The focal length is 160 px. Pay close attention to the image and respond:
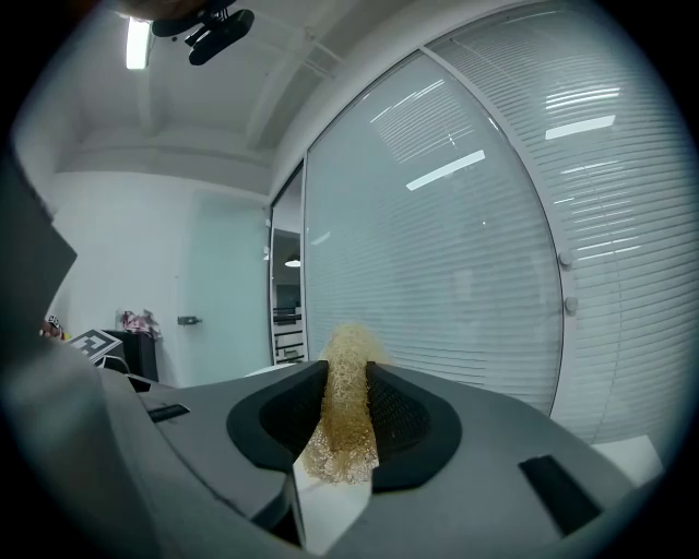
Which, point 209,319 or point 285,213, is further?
point 285,213

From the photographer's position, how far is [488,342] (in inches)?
12.89

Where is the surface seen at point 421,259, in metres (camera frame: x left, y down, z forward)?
(-0.219, -0.057, 0.483)

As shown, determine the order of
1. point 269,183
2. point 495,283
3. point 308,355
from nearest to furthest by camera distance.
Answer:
point 495,283 < point 308,355 < point 269,183

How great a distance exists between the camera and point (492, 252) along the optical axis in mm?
336

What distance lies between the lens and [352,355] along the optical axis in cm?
10.8

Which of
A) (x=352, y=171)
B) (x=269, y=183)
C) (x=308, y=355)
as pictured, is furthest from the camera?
(x=269, y=183)

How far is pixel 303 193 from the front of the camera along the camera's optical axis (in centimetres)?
111.7

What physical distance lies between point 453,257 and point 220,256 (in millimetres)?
1959

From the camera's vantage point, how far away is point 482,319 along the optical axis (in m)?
0.346

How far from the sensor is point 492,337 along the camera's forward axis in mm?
323

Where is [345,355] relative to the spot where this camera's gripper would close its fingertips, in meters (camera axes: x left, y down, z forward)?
(-0.004, 0.001, 0.001)

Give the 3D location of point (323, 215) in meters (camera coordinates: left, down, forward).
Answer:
(0.150, -0.354, 0.896)

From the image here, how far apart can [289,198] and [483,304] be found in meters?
2.054

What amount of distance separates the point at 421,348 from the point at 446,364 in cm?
8.8

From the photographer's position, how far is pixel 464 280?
38.7cm

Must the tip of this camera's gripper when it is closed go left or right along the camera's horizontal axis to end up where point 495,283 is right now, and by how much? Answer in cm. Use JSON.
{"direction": "right", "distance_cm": 36.6}

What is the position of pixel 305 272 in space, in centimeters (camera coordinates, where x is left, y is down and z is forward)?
(28.1, -3.4, 100.8)

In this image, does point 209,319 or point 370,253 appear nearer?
point 370,253

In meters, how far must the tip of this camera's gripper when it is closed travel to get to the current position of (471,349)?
0.434

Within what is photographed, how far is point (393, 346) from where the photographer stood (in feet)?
1.749

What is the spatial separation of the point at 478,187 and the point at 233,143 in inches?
116.48

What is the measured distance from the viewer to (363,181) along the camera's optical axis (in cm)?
67.9

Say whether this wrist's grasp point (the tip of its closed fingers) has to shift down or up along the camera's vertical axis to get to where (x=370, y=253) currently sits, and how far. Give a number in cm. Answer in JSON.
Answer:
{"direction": "up", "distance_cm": 14.6}

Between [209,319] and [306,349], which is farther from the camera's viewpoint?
[209,319]

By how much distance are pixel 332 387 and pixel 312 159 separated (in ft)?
4.605

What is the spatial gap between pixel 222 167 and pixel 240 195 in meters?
0.554
